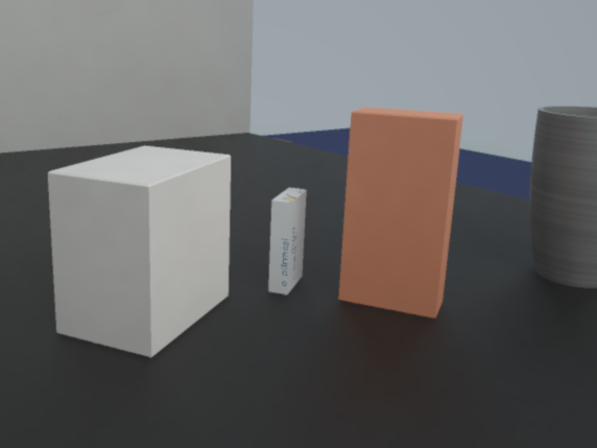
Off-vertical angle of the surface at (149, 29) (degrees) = 0
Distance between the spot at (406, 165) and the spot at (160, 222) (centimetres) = 13.1
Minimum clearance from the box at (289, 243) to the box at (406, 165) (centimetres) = 2.9
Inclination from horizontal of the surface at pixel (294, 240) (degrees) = 90
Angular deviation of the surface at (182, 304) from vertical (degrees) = 0
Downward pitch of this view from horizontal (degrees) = 17
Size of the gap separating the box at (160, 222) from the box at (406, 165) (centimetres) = 6.2
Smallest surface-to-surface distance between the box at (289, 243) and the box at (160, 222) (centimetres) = 2.4
